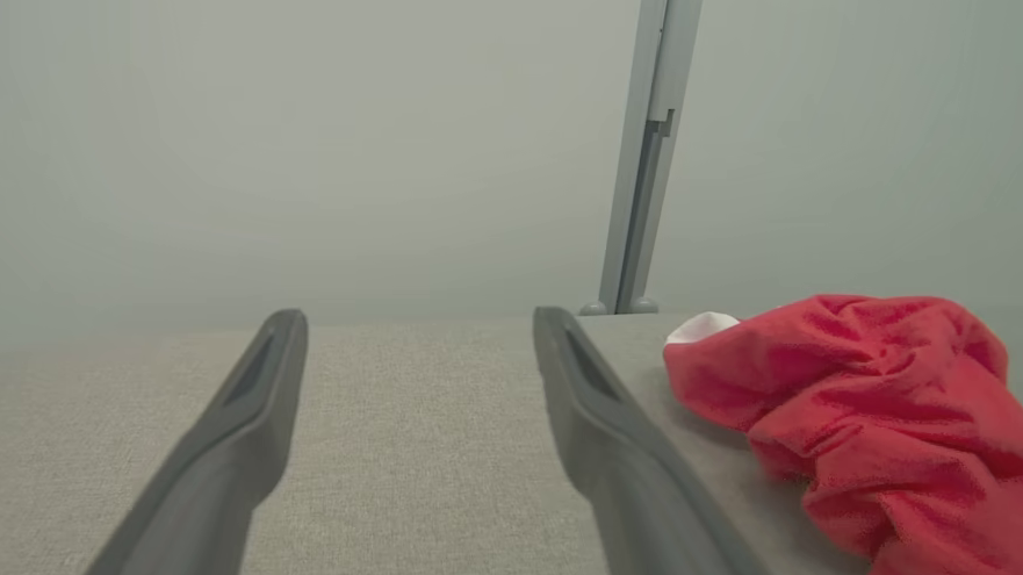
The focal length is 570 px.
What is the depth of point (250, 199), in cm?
67.0
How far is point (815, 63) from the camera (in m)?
0.682
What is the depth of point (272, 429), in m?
0.080
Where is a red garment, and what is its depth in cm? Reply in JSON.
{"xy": [855, 379], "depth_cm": 23.4}
